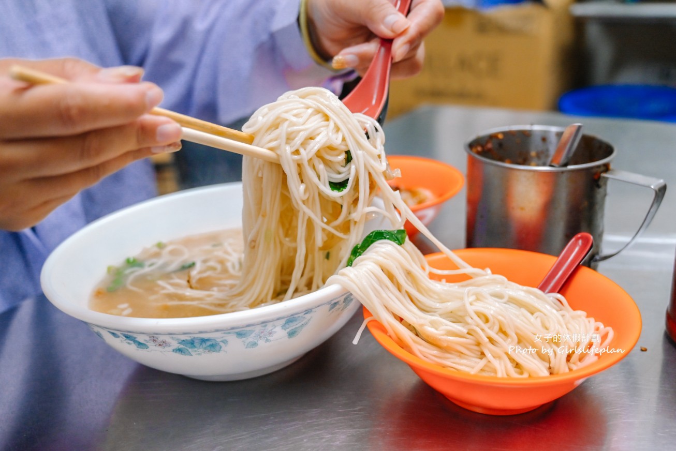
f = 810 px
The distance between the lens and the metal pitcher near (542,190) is 0.571 m.
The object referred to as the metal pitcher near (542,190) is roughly 0.141 m long.
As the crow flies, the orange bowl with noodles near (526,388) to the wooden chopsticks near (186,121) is 0.241 m.
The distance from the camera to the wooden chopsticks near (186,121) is 0.467 m.
